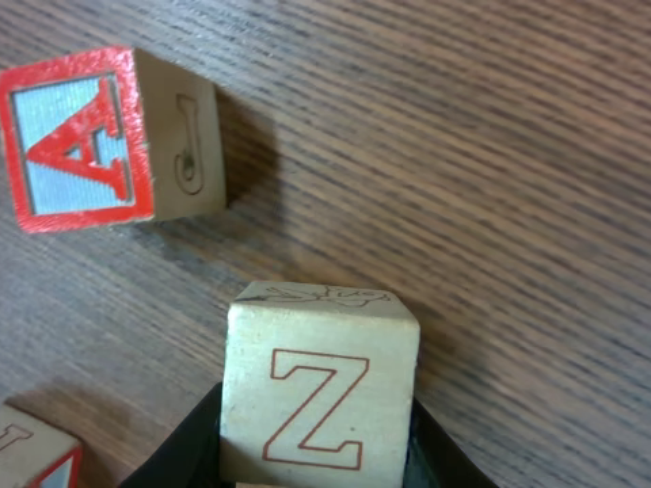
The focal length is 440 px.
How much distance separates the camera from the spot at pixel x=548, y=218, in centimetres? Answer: about 9 cm
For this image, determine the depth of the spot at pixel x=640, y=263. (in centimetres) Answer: about 9 cm
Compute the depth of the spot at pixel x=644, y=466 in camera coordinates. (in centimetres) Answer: about 9 cm
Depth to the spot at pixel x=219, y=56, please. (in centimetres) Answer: about 10 cm
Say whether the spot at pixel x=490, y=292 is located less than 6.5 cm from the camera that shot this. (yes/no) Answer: no
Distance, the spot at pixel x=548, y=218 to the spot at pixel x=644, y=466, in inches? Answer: about 2 in
